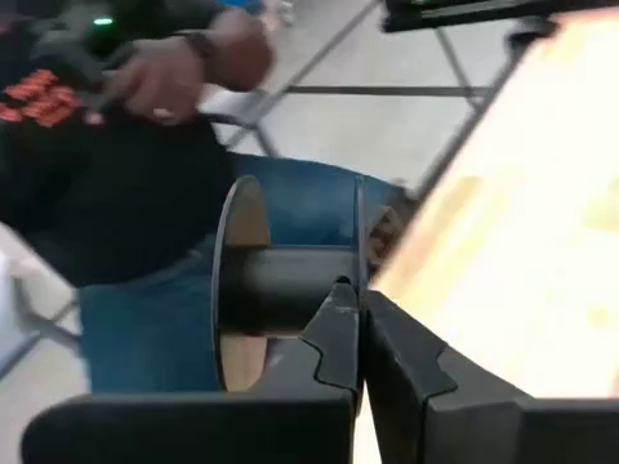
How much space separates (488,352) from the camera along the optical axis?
295 mm

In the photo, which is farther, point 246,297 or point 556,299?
point 556,299

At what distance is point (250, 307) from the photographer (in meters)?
0.12

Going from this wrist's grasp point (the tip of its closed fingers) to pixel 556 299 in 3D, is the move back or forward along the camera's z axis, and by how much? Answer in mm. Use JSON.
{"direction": "forward", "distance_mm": 189}

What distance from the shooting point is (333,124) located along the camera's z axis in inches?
84.13

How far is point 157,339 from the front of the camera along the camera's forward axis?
660 mm

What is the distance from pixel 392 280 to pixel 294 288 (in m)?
0.27

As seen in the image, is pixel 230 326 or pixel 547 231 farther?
pixel 547 231

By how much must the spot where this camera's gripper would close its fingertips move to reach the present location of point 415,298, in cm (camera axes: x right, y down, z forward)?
(7.7, 3.7, 24.3)

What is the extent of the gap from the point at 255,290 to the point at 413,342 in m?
0.06

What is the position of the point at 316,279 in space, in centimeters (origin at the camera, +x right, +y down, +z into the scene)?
(0.2, 1.4, 12.1)

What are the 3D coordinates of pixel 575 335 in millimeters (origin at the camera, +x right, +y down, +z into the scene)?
(181, 71, 276)

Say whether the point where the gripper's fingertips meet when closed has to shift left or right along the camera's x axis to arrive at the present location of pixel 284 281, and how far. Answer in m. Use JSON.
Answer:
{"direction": "left", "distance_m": 0.021}

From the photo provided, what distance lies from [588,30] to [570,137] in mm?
196

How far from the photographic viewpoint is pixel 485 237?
36.0 cm

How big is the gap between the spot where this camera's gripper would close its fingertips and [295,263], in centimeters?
2.6

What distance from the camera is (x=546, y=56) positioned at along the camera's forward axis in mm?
489

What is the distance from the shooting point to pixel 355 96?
2222mm

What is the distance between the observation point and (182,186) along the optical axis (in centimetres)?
68.9

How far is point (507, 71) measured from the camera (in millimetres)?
504

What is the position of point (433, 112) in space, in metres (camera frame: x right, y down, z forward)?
(0.543, -0.519, 1.803)

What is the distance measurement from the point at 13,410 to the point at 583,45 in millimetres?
2138

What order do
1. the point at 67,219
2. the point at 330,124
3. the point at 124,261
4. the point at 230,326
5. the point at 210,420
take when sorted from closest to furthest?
the point at 210,420 → the point at 230,326 → the point at 67,219 → the point at 124,261 → the point at 330,124

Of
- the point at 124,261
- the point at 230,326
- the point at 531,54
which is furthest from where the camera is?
the point at 124,261

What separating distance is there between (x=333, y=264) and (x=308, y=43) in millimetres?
3193

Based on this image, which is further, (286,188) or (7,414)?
(7,414)

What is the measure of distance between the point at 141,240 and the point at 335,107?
1744 mm
